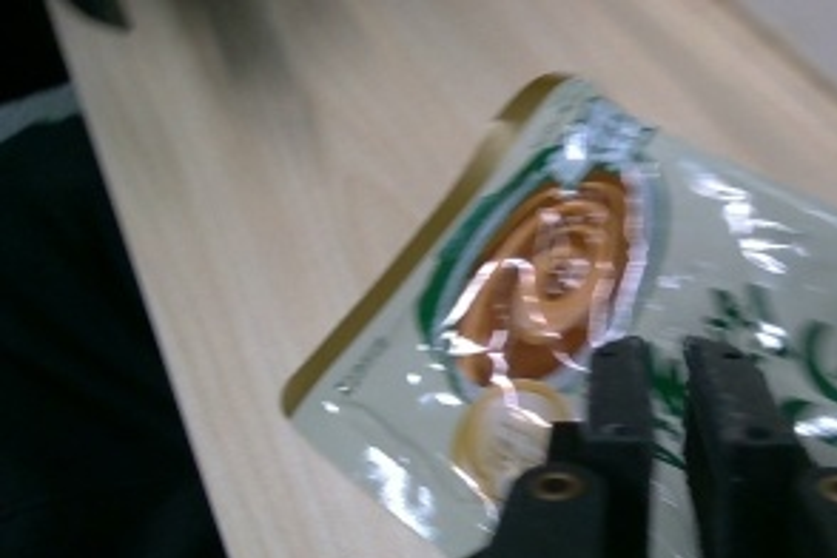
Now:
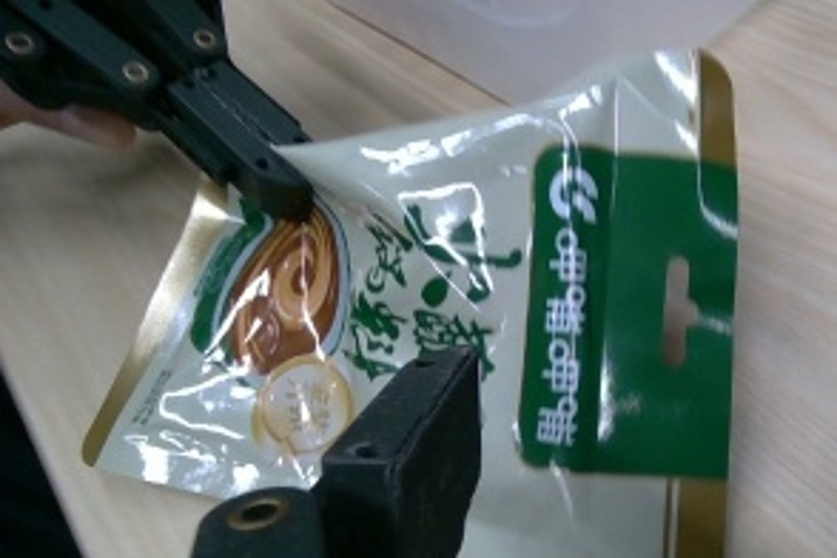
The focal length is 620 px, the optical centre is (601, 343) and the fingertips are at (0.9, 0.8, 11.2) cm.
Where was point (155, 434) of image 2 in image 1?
[353, 412]
